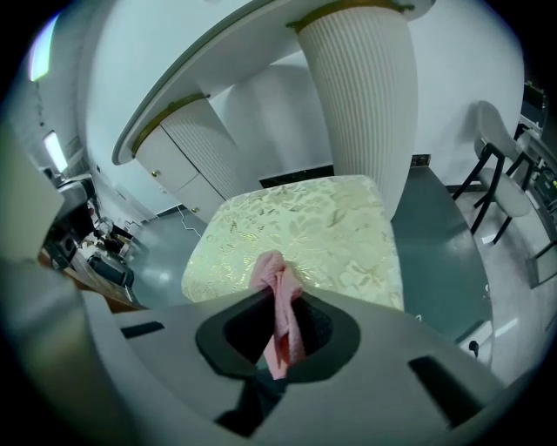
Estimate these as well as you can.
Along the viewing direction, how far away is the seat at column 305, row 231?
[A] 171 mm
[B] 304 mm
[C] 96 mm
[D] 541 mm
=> A
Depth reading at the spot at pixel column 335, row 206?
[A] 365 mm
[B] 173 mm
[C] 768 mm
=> B
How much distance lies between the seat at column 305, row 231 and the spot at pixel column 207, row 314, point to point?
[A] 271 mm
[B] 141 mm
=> B
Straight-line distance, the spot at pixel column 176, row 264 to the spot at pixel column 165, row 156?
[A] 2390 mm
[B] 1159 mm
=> B
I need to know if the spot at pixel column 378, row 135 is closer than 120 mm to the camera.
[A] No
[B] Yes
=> A
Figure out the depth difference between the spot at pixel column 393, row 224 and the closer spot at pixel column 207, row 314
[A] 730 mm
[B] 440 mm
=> B
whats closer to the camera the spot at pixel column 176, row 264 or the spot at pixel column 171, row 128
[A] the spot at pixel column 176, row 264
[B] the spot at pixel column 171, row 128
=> B
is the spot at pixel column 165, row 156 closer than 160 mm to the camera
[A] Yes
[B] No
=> B
